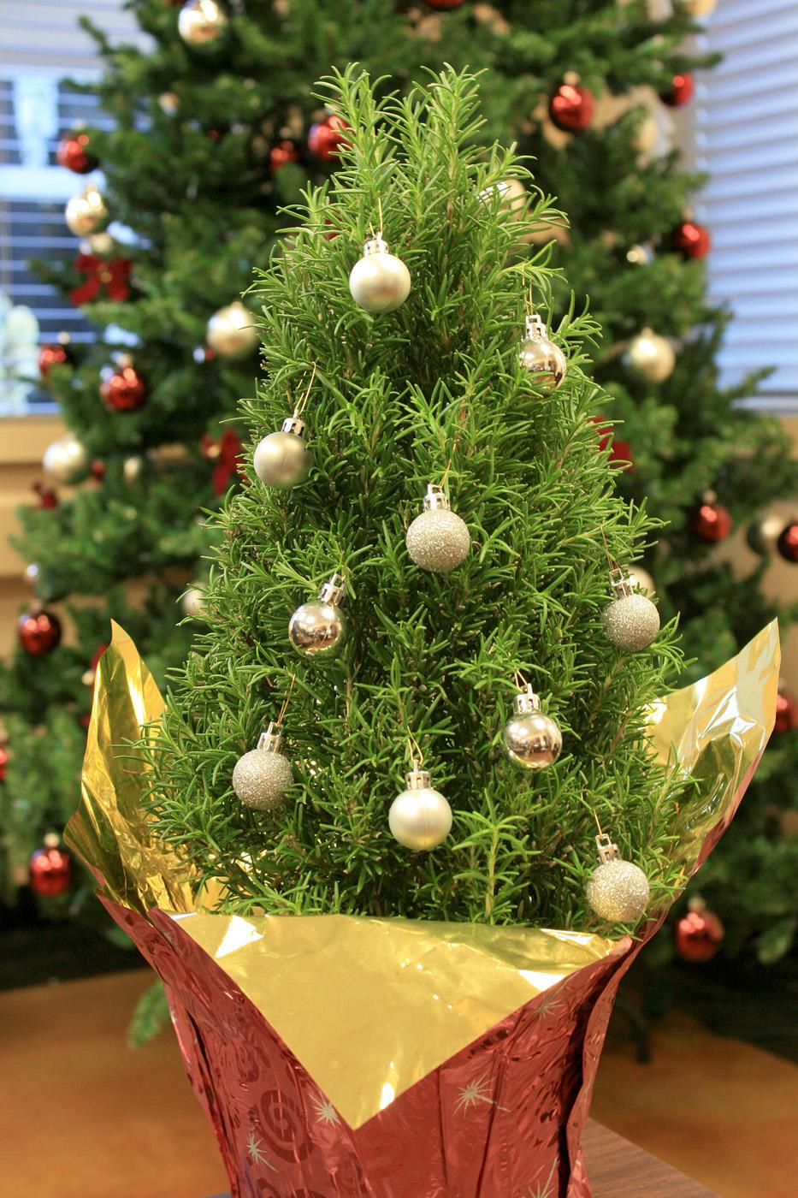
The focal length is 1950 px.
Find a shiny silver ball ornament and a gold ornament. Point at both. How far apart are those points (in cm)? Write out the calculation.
Shiny silver ball ornament: pixel (263, 773), depth ~ 98.2 cm
Gold ornament: pixel (531, 733), depth ~ 94.0 cm
Gap in the image plane ~ 13.4 cm
Depth gap = 98.2 - 94.0 = 4.2 cm
Distance = sqrt(gap in the image plane**2 + depth gap**2) = sqrt(13.4**2 + 4.2**2) = 14.0 cm
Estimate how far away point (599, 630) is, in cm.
103.9
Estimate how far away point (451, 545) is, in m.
0.947
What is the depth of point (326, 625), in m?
0.962
